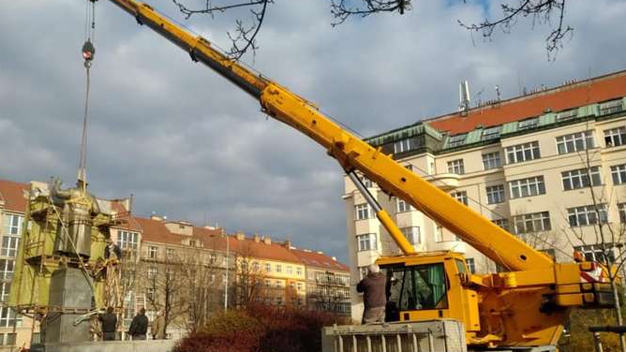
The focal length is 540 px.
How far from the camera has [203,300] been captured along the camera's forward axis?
51.7 meters

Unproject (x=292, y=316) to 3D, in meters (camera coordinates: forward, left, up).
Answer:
(16.85, 0.63, -4.40)

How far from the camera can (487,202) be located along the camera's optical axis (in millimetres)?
40570

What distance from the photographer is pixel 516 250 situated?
11811 millimetres

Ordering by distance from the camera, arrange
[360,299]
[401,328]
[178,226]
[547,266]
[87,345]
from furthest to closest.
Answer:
[178,226] > [360,299] > [87,345] > [547,266] > [401,328]

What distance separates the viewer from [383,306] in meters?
11.0

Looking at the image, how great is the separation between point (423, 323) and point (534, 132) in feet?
107

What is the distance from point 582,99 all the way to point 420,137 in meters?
12.4

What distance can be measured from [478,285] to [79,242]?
521 inches

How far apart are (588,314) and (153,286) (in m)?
39.9

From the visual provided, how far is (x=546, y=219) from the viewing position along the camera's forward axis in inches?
1453

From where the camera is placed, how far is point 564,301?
10896mm

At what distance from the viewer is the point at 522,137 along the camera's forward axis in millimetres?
39004

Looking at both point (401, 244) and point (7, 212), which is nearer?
point (401, 244)

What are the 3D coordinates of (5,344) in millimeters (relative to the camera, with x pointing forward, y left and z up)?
(50874, 29353, -16037)

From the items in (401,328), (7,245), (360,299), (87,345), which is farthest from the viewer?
(7,245)

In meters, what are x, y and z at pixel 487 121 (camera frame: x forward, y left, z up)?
(46.09, -14.82, 4.65)

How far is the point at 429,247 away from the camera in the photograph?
1589 inches

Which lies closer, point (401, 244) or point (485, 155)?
point (401, 244)

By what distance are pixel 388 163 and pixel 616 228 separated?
25.5m

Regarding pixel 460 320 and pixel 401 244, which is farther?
pixel 401 244

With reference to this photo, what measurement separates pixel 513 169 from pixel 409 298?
100.0 feet

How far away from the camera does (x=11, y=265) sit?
182 ft
